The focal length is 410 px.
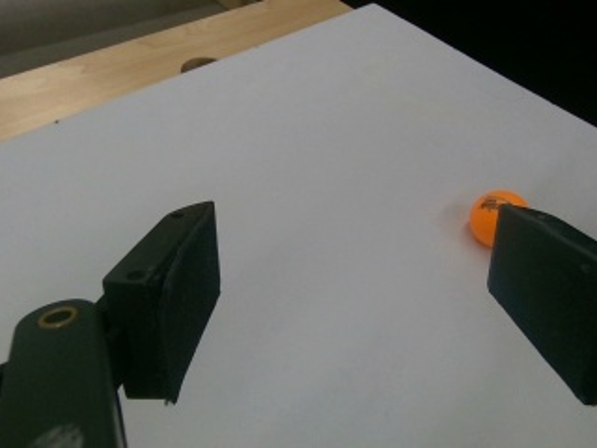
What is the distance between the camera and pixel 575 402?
22.8 centimetres

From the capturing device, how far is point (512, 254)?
93 mm

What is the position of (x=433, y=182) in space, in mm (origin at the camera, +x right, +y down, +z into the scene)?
(109, -34, 323)

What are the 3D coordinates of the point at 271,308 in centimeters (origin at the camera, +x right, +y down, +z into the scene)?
(-1.6, 5.0, 24.0)

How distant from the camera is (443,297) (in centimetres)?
25.9

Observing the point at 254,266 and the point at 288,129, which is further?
the point at 288,129

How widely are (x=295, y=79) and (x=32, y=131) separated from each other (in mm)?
219

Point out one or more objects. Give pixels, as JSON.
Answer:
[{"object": "orange ball", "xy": [495, 215]}]

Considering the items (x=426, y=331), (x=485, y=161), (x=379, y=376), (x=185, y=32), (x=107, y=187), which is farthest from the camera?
(x=185, y=32)

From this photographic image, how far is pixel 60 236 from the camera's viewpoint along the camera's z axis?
251 mm

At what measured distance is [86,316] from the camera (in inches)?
2.64

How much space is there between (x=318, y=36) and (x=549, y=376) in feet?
1.236

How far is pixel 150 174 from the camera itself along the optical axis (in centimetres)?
28.9

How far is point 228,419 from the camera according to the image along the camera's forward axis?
0.201m

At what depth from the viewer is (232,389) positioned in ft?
0.689

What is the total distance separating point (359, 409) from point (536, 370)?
115 millimetres

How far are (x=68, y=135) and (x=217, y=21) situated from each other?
247mm

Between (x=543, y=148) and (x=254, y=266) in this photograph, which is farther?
(x=543, y=148)
